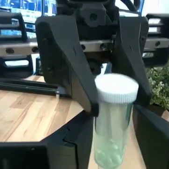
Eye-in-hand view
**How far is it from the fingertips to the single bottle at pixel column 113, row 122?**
about 17mm

